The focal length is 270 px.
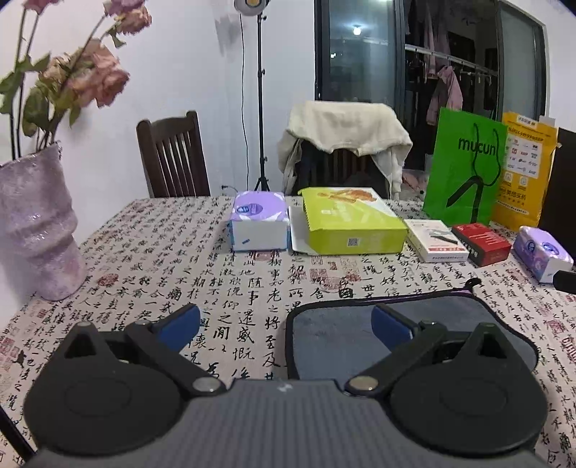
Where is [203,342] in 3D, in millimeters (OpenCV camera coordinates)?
(-98, 123, 296)

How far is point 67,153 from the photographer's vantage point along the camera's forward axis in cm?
43.0

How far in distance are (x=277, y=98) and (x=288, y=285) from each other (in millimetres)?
1705

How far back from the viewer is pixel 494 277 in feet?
1.264

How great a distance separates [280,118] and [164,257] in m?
1.588

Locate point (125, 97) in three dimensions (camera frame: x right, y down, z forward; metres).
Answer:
(-0.476, -0.421, 0.609)

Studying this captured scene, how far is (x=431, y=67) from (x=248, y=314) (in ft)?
11.070

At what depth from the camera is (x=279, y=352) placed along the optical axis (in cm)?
28.7

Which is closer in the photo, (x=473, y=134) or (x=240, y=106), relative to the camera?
(x=473, y=134)

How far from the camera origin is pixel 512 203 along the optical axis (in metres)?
0.518

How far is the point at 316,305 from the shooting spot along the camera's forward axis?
34.9 centimetres

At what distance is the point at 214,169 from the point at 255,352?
1.294 metres

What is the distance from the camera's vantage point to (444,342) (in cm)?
7.7

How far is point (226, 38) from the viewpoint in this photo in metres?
1.375

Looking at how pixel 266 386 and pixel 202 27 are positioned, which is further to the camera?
pixel 202 27

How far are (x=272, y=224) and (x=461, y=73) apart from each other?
326.6cm

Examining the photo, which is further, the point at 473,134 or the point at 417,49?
the point at 417,49

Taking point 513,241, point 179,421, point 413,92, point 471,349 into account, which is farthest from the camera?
point 413,92

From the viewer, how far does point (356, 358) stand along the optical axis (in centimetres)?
26.7

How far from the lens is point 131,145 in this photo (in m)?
0.688

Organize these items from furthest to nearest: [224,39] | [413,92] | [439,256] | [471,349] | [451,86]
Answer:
[413,92]
[451,86]
[224,39]
[439,256]
[471,349]

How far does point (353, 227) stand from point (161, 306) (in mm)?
326

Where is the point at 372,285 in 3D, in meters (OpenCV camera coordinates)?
(0.131, 0.069, 0.389)
